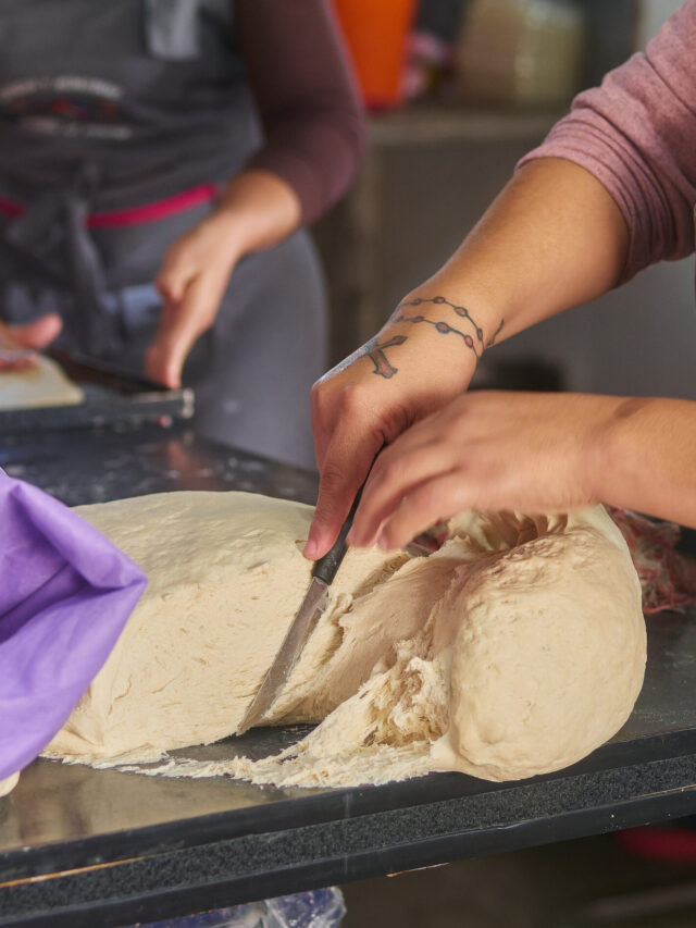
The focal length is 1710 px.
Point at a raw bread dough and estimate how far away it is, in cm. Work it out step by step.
Pixel: (377, 645)
Opposite edges: (116, 645), (643, 645)
Apparent size = 643 - 116 = 527 px
True size ≈ 36.0 cm
Distance from the camera = focal length × true size / apparent size = 1710 × 36.0 / 527 = 116.8 cm
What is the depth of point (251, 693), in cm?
120.0
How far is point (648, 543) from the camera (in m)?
1.361
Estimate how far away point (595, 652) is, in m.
1.117
